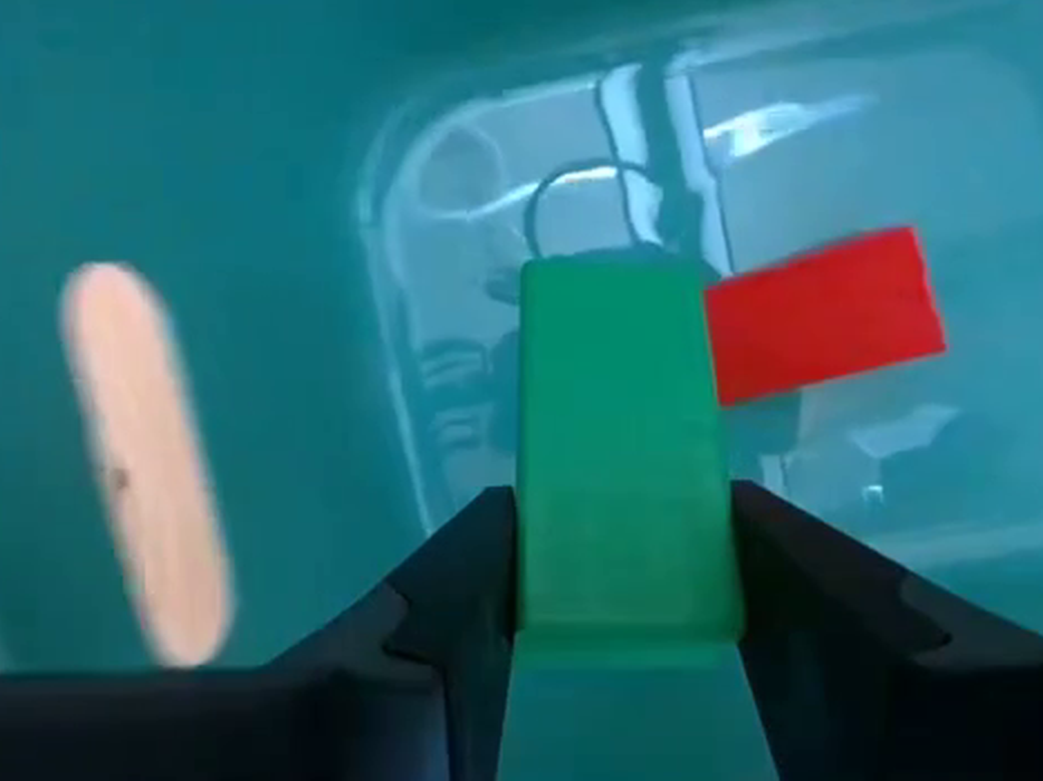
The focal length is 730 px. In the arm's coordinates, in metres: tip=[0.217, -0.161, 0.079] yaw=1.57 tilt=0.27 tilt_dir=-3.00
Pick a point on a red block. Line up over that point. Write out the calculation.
Red block: pixel (823, 317)
Where the gripper would land: (615, 515)
Offset right in the image ≈ 0.050 m
Offset up in the image ≈ 0.031 m
Image right, in the arm's axes = (cos(yaw), sin(yaw)) = (cos(1.57), sin(1.57)) = (0.001, 1.000)
Image up, in the arm's axes = (-sin(yaw), cos(yaw)) = (-1.000, 0.001)
Move = offset right × image right + offset up × image up = 0.050 × (0.001, 1.000) + 0.031 × (-1.000, 0.001) = (-0.031, 0.050) m
Goal = tip + move = (0.217, -0.161) + (-0.031, 0.050) = (0.186, -0.111) m
Length of the move = √((-0.031)² + 0.050²) = 0.059 m
Already lined up (within 0.02 m)? 0.059 ≥ 0.02, so no
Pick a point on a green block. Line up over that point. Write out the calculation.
Green block: pixel (630, 596)
Where the gripper would land: (615, 515)
Offset right in the image ≈ 0.001 m
Offset up in the image ≈ -0.004 m
Image right, in the arm's axes = (cos(yaw), sin(yaw)) = (cos(1.57), sin(1.57)) = (0.001, 1.000)
Image up, in the arm's axes = (-sin(yaw), cos(yaw)) = (-1.000, 0.001)
Move = offset right × image right + offset up × image up = 0.001 × (0.001, 1.000) + (-0.004) × (-1.000, 0.001) = (0.004, 0.001) m
Goal = tip + move = (0.217, -0.161) + (0.004, 0.001) = (0.221, -0.160) m
Length of the move = √(0.004² + 0.001²) = 0.004 m
Already lined up (within 0.02 m)? 0.004 < 0.02, so yes
